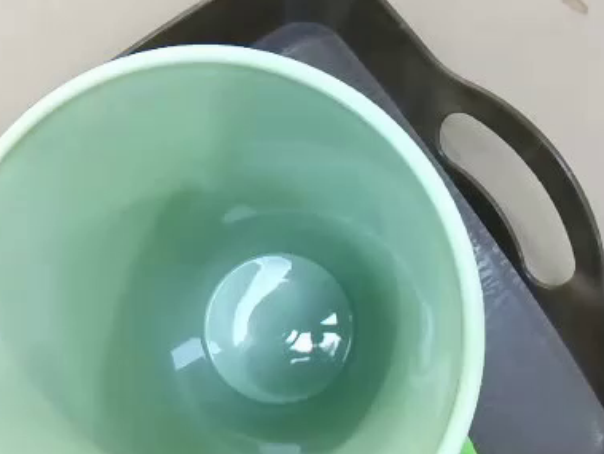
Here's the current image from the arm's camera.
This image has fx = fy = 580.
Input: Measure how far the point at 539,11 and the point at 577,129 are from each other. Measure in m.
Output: about 0.065 m
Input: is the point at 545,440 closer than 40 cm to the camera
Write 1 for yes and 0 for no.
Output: 1
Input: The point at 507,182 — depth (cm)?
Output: about 25.0 cm
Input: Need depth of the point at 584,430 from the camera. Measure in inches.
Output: about 8.8 in
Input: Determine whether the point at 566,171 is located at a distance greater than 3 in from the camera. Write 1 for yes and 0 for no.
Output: 1
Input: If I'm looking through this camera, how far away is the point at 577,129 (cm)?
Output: about 25.2 cm
